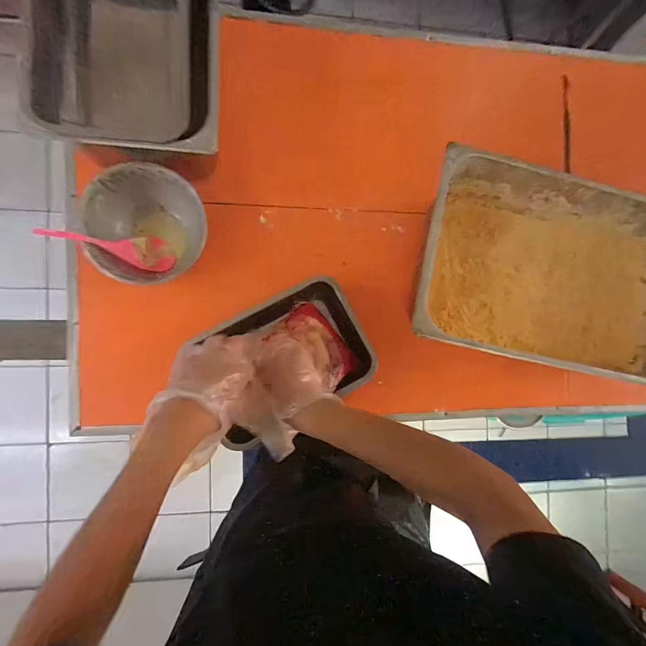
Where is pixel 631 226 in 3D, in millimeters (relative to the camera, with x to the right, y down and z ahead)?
(625, -189, 682)

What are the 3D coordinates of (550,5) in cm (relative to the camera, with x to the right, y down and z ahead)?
(87.7, -119.6, 138.7)

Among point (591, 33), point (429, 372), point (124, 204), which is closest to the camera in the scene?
point (124, 204)

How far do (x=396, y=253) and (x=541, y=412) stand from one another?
51.0 centimetres

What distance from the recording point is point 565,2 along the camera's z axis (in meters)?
1.372

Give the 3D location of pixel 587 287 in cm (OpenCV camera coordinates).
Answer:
(56.2, -7.0, 70.9)

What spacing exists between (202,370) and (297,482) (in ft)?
0.809

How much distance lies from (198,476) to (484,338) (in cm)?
64.7

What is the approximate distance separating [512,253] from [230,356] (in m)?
0.578

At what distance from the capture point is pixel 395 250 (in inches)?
28.40

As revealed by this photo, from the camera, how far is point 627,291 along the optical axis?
0.700 meters

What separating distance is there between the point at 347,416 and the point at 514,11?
1838mm

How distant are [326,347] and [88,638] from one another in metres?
0.441

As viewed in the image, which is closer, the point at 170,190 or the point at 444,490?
the point at 444,490

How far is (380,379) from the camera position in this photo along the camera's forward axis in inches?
30.43

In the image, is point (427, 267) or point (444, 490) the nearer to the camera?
point (444, 490)

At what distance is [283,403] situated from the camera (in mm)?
467

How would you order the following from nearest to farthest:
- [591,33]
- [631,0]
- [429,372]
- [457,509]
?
[457,509] < [429,372] < [631,0] < [591,33]

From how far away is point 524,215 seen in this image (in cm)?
67.1

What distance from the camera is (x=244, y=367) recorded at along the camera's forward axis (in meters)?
0.447

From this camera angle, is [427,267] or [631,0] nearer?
[427,267]

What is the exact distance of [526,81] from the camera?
80.7 centimetres

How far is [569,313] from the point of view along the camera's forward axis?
691 millimetres
